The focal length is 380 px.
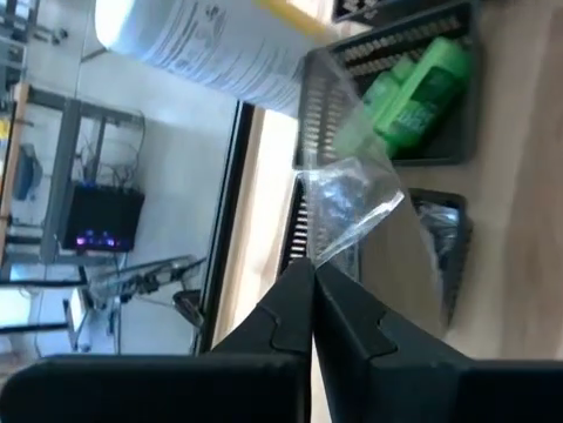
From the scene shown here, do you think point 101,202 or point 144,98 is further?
point 144,98

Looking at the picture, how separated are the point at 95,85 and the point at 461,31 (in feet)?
14.168

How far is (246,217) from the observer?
1.585ft

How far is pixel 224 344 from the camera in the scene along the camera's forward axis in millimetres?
60

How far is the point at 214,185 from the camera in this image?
2.129 m

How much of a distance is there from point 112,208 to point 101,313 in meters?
0.962

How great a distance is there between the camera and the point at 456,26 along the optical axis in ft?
0.894

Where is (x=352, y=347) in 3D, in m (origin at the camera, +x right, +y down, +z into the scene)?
(0.012, 0.022, 0.063)

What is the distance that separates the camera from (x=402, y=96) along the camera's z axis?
0.989 feet

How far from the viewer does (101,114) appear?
294.4cm

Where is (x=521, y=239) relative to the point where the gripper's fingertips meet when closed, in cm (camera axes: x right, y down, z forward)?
(15.6, -0.1, 15.2)

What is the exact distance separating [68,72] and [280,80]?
163.11 inches

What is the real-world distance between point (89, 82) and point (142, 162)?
1.820 meters

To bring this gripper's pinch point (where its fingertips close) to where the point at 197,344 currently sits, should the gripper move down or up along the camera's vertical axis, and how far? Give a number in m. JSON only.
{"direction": "down", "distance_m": 0.157}

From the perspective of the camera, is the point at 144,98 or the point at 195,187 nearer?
the point at 195,187

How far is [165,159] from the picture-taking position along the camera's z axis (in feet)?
8.494

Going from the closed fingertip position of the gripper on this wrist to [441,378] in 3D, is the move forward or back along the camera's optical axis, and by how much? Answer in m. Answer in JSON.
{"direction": "back", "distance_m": 0.073}

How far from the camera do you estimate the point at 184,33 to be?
29.6 centimetres

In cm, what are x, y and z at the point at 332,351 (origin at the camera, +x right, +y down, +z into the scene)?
(1.0, 2.8, 7.5)

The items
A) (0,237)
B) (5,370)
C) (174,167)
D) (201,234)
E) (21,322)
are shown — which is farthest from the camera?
(5,370)

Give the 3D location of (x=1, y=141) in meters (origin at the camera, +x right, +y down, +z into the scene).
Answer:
(-2.332, -0.582, 3.080)

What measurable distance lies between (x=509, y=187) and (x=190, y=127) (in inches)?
91.19

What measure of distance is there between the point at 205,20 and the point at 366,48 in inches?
5.36

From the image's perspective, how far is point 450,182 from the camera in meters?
0.302

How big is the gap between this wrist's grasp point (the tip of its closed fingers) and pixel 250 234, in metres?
0.366

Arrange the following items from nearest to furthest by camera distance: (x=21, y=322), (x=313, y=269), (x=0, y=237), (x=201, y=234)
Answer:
(x=313, y=269), (x=201, y=234), (x=0, y=237), (x=21, y=322)

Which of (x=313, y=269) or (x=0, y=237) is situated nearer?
(x=313, y=269)
